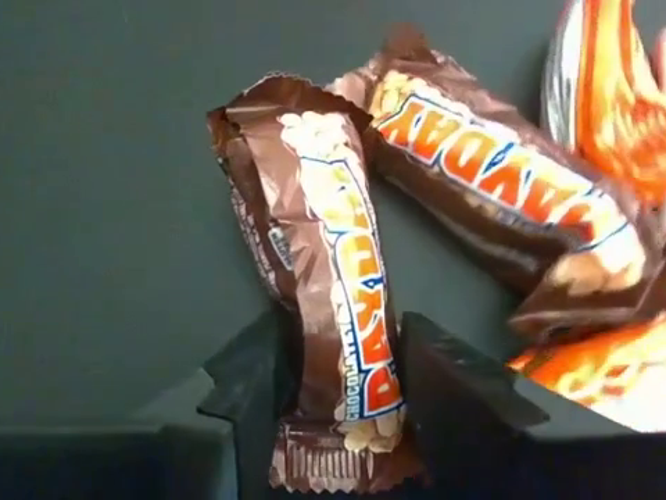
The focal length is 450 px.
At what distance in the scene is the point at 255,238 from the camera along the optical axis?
0.325ft

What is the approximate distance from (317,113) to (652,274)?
7.7cm

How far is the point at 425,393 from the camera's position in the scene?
88 mm

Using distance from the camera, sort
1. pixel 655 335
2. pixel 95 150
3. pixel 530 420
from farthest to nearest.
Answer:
pixel 95 150
pixel 655 335
pixel 530 420

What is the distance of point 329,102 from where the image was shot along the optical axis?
4.27 inches

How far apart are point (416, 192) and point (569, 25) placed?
0.191ft

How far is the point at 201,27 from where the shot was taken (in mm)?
147

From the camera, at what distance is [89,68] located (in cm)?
14.2

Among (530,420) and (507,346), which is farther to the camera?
(507,346)

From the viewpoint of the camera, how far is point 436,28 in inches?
5.70

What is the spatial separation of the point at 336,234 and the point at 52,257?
0.082m

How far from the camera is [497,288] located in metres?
0.115

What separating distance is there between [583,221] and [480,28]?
8.2cm

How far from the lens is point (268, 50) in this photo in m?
0.143

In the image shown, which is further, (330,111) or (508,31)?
(508,31)

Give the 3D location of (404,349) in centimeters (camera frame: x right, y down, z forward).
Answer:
(1.6, 2.2, 10.0)

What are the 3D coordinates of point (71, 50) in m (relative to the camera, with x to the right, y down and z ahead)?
(-0.087, -0.066, 0.145)

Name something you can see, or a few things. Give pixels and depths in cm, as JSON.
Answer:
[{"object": "brown candy bar", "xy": [323, 238], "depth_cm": 9.5}, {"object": "orange-red packet", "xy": [622, 113], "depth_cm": 10.7}]
